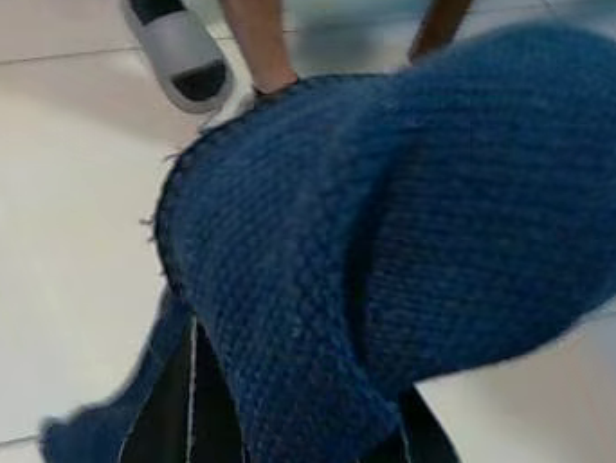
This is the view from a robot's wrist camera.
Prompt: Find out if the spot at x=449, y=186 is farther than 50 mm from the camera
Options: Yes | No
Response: Yes

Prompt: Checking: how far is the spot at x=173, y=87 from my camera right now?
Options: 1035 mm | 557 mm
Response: 1035 mm

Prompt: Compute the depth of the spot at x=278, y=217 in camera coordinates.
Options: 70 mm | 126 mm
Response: 70 mm

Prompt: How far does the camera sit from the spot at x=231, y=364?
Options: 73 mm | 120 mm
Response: 73 mm

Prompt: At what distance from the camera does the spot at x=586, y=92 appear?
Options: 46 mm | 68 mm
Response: 68 mm

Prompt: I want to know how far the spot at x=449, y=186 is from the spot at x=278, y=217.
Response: 16 mm

